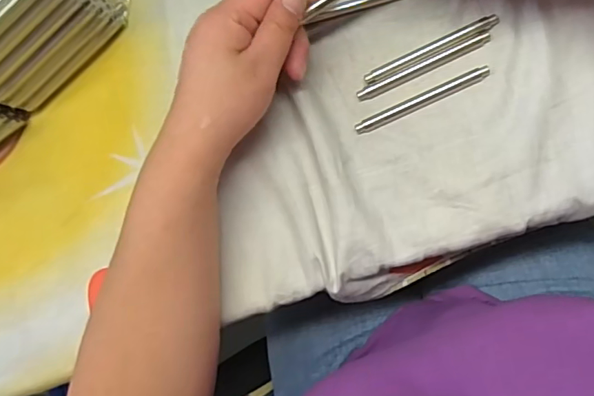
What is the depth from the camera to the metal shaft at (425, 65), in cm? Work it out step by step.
Edge pixels: (358, 99), (490, 35)
Real size parallel to the image plane ≈ 9.7 cm
Apparent size = √((490 − 358)² + (99 − 35)²) = 147 px
Focal length ≈ 500 px
Depth = focal length × real size / apparent size = 500 × 9.7 / 147 = 33.0 cm
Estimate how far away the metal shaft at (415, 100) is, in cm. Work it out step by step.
Edge pixels: (355, 131), (489, 70)
Real size parallel to the image plane ≈ 9.7 cm
Apparent size = √((489 − 355)² + (131 − 70)²) = 147 px
Depth = focal length × real size / apparent size = 500 × 9.7 / 147 = 33.0 cm
